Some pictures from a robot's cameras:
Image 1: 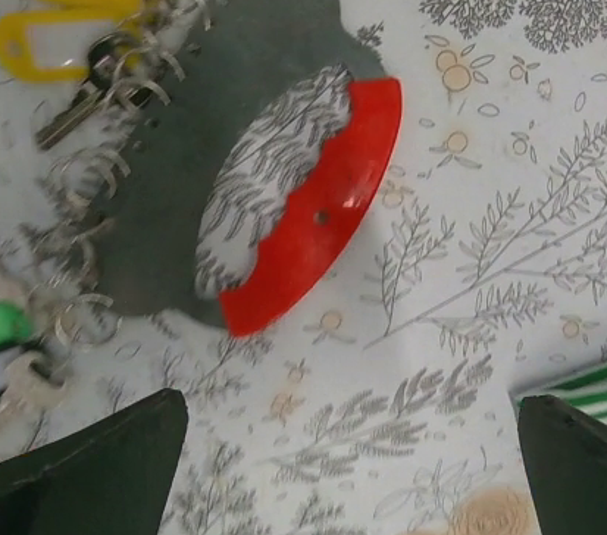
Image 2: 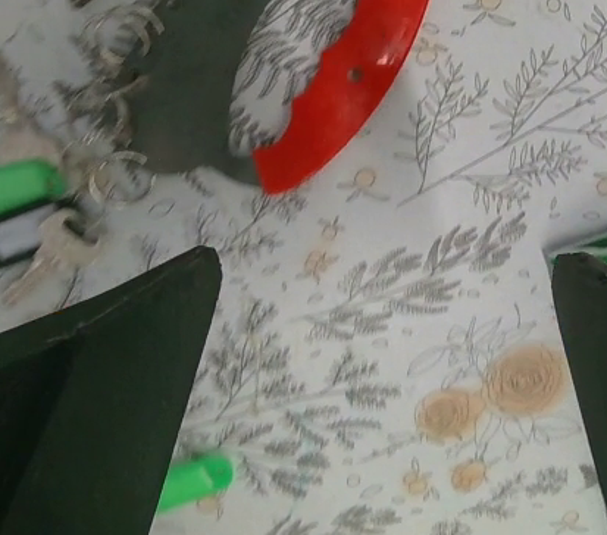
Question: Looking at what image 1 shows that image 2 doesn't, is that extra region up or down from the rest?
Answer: up

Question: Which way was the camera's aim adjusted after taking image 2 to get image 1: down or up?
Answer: up

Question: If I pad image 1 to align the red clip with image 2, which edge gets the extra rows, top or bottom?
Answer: bottom

